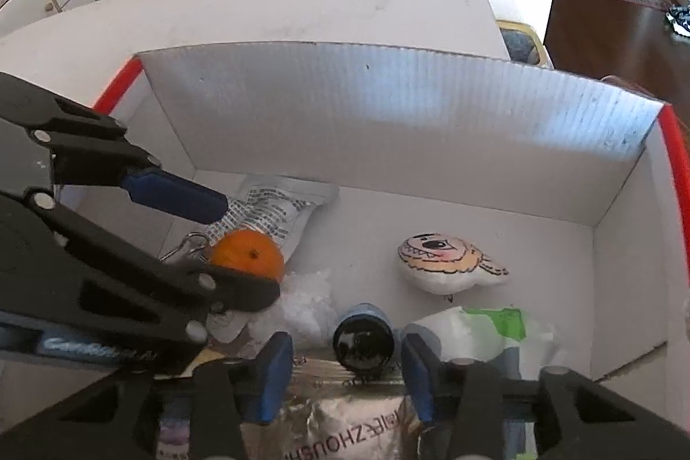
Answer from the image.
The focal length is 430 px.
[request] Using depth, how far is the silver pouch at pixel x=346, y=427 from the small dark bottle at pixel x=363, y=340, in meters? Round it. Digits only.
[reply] 0.03
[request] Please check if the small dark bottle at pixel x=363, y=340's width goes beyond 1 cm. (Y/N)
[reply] Y
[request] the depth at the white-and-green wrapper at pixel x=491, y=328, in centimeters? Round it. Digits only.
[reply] 17
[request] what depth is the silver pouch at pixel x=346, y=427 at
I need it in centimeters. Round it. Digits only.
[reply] 15
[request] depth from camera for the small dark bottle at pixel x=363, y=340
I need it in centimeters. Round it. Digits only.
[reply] 16
